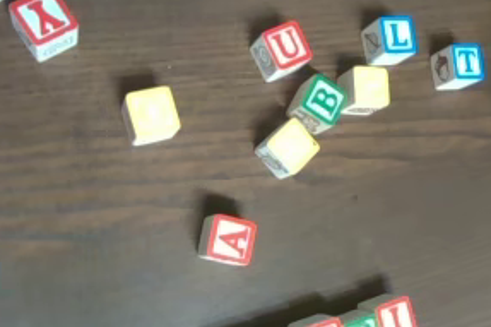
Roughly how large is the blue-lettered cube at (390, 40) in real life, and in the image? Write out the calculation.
Physical span: about 4.2 cm
Edge pixels: (363, 40), (416, 40)
Span in pixels = 416 - 363 = 53 px
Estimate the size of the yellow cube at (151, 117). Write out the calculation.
Physical span: about 3.4 cm
Edge pixels: (144, 89), (157, 141)
Span in pixels = sqrt((157 - 144)^2 + (141 - 89)^2) = 54 px
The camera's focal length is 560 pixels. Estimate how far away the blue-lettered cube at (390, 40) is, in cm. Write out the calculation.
Distance from the camera = focal length * physical span / span in pixels = 560 * 4.2 / 53 = 44.4 cm
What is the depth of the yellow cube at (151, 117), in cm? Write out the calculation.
Distance from the camera = focal length * physical span / span in pixels = 560 * 3.4 / 54 = 35.3 cm
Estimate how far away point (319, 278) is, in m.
0.432
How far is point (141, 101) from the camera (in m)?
0.362
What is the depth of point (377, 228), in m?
0.455
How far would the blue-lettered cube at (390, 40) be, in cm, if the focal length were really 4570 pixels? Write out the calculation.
Distance from the camera = focal length * physical span / span in pixels = 4570 * 4.2 / 53 = 362.2 cm
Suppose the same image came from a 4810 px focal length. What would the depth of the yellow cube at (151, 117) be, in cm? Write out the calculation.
Distance from the camera = focal length * physical span / span in pixels = 4810 * 3.4 / 54 = 302.9 cm
